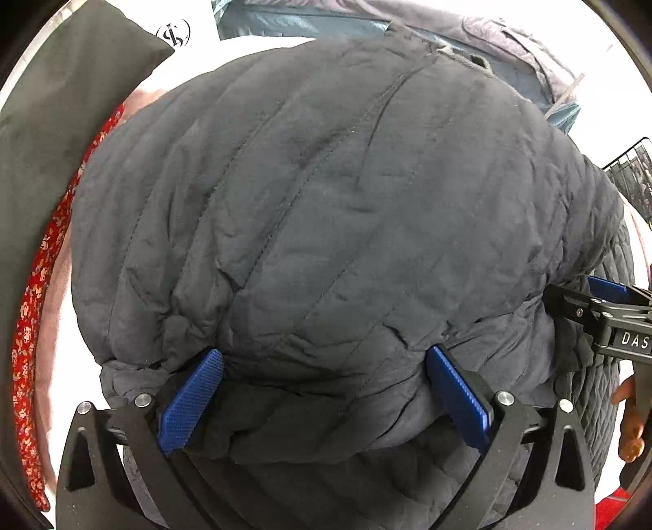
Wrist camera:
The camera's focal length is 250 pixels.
> I'm wondering how far point (430, 302) is from the dark quilted jacket located at (326, 228). A rough figure will do.
The real-world distance between the dark quilted jacket located at (326, 228) and point (430, 302) is approximately 2 inches.
> I'm wondering how far point (347, 174) is from point (499, 166). A rough figure will do.
The real-world distance between point (499, 166) and point (347, 174) is approximately 3 inches.
> I'm wondering how far point (258, 141) is from point (397, 138). A rough figure will do.
The real-world distance between point (397, 138) and point (258, 141) is approximately 2 inches.
> I'm wondering how far point (172, 323) is from point (277, 214). A rough figure will do.
The real-world distance between point (277, 214) and point (172, 323) is approximately 3 inches.
> What depth does the camera see the dark quilted jacket located at (326, 228) at? A rough figure will do.
The camera sees the dark quilted jacket located at (326, 228) at a depth of 3 inches.
> Could you estimate how far point (347, 174) is from the camera? A rough figure will do.
The photo places point (347, 174) at a depth of 3 inches.
> Estimate the distance from the camera to point (430, 302). A rough figure will do.
Point (430, 302) is at a depth of 4 inches.
> So is point (397, 138) further from the camera than 1 inch, would you say? Yes or no?
yes
